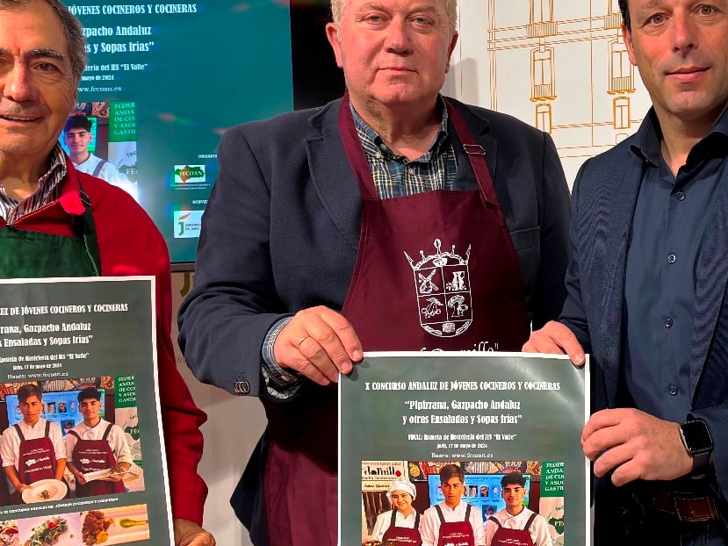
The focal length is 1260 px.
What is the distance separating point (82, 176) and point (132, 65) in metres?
1.55

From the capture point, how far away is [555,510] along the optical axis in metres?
1.68

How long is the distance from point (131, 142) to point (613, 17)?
1.39 metres

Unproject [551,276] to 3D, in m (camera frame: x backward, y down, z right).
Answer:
(-2.21, 0.01, 0.33)

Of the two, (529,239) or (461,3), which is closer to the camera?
(529,239)

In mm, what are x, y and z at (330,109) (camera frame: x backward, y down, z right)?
(-2222, -285, -54)

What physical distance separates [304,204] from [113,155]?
1633 millimetres

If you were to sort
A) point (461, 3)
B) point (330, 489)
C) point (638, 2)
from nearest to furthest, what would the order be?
point (638, 2)
point (330, 489)
point (461, 3)

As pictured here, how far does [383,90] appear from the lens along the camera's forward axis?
2.07 metres

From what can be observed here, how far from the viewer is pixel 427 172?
217cm

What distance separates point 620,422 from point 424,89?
74 cm

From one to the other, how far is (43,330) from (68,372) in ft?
0.24

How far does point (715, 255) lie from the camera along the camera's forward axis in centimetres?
170

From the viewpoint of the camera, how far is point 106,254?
212cm

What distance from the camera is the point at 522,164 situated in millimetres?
2215

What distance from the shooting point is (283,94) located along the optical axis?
3.63m

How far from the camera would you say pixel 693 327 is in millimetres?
1703

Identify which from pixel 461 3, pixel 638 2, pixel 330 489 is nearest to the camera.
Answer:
pixel 638 2

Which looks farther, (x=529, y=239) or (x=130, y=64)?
(x=130, y=64)

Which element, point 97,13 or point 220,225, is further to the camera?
point 97,13

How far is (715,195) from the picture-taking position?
173 cm

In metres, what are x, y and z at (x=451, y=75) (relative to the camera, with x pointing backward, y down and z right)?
(-3.66, -0.57, 0.26)

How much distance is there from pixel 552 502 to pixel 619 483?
116 mm
